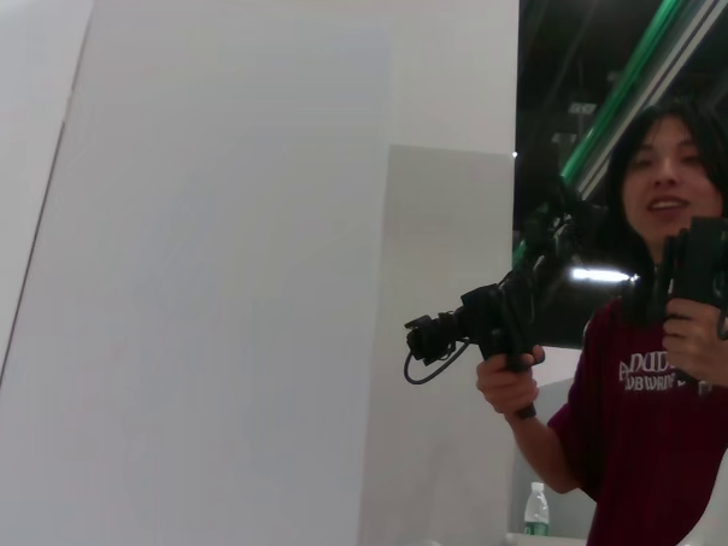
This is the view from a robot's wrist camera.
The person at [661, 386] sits 105.7 centimeters from the camera.
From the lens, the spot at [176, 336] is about 82.6 centimeters away.
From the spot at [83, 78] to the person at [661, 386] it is 88.0 centimeters.
